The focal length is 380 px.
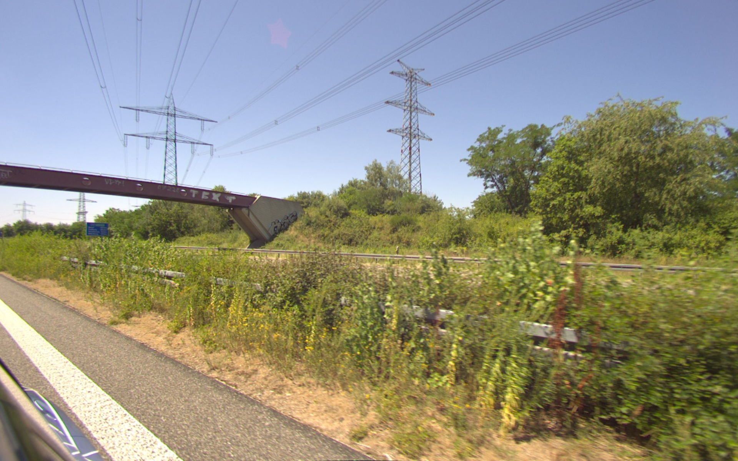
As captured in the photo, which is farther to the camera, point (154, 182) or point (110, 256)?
point (154, 182)

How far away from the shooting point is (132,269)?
907 centimetres

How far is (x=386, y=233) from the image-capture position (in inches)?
1526

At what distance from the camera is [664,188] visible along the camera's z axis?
2321cm

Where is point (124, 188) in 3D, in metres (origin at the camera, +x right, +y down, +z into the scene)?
(-21.32, -3.52, 34.25)

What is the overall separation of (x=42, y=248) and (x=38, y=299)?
10396 mm

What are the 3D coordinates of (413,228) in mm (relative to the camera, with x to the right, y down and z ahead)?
(5050, -115, 38958)

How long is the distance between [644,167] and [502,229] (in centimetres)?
1042

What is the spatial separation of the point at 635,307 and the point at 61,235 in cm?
2088

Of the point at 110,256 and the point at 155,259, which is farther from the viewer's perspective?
the point at 110,256

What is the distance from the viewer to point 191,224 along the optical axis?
222 feet

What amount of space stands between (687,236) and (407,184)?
53518mm

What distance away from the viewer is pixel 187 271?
7770 mm

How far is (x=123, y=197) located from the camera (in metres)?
37.0

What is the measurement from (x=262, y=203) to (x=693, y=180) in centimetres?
3815

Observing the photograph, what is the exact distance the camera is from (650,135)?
24.5m

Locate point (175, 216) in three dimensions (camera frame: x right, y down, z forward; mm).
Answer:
(-32918, -2222, 67279)

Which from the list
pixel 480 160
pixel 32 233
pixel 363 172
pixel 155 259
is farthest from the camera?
pixel 363 172

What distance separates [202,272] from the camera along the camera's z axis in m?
7.37

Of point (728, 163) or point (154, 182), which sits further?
point (154, 182)

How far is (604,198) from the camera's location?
25.2m

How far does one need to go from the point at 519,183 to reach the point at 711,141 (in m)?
18.9

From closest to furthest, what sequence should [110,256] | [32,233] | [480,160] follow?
1. [110,256]
2. [32,233]
3. [480,160]
